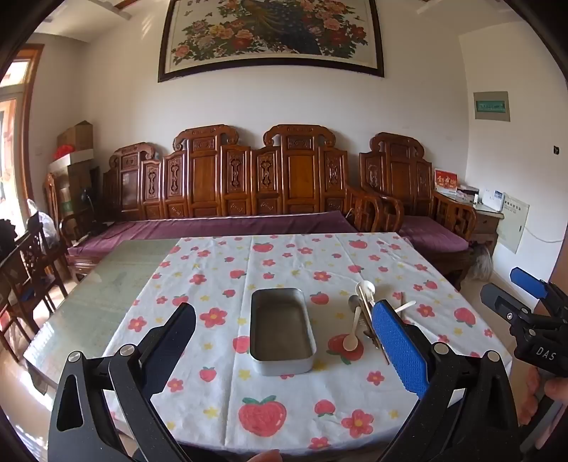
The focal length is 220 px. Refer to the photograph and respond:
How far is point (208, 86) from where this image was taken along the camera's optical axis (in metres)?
1.27

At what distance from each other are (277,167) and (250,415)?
1458 millimetres

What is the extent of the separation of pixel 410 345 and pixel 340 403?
0.33 meters

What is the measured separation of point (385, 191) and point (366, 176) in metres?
0.19

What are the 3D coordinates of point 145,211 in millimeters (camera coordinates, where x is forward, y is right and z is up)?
(1508, -1124, 243)

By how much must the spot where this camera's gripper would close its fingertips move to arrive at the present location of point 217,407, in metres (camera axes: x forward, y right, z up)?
(0.155, -0.114, -0.253)

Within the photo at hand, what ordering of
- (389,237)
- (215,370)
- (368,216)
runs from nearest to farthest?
(215,370)
(389,237)
(368,216)

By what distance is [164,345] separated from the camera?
7.4 centimetres

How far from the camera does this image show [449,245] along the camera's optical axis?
104.5 cm

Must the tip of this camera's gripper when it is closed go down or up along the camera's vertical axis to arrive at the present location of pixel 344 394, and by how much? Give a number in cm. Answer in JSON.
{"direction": "down", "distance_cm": 24.0}

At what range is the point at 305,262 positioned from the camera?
0.74 m

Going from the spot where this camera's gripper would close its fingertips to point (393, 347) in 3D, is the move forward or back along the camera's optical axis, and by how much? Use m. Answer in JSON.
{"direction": "back", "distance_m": 0.048}

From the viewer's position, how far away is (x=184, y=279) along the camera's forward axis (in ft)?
2.10

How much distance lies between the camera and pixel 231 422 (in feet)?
0.86

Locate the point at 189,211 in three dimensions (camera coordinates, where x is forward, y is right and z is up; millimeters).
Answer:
(1524, -711, 224)

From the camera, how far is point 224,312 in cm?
51.7

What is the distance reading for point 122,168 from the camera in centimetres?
142.1

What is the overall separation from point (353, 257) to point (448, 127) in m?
1.80

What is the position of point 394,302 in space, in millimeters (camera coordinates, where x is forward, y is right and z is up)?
(530, 306, -168)

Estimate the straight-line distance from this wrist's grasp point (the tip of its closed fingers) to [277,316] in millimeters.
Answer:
404

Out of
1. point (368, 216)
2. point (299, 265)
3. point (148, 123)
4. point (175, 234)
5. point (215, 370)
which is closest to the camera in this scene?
point (215, 370)

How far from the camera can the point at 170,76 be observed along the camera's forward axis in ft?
3.88

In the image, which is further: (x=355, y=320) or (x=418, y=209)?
(x=418, y=209)

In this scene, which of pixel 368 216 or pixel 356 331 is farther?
pixel 368 216

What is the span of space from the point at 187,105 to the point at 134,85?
0.64m

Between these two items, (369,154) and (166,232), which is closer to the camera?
(166,232)

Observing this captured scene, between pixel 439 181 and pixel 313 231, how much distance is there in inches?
51.66
